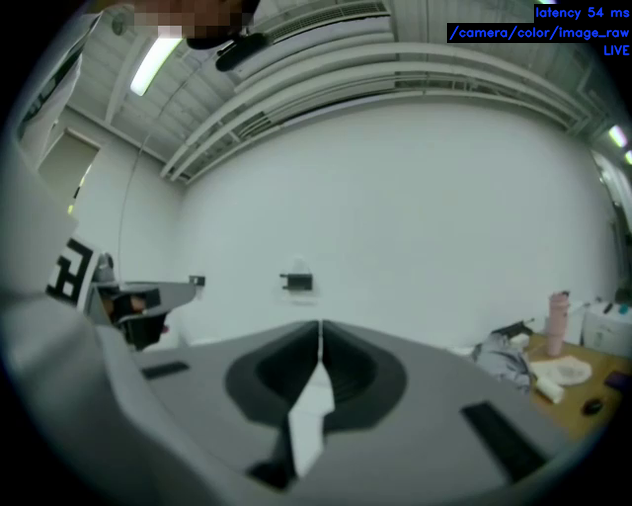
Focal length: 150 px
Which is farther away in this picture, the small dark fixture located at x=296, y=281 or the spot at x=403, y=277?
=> The small dark fixture located at x=296, y=281.
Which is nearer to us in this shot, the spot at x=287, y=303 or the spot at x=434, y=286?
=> The spot at x=434, y=286.
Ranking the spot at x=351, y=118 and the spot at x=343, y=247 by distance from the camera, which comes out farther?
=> The spot at x=351, y=118.
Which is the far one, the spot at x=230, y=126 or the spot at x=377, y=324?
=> The spot at x=230, y=126.
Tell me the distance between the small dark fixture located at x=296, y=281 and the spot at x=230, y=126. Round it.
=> Approximately 165 cm.
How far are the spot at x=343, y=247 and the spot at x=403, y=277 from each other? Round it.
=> Approximately 36 cm.
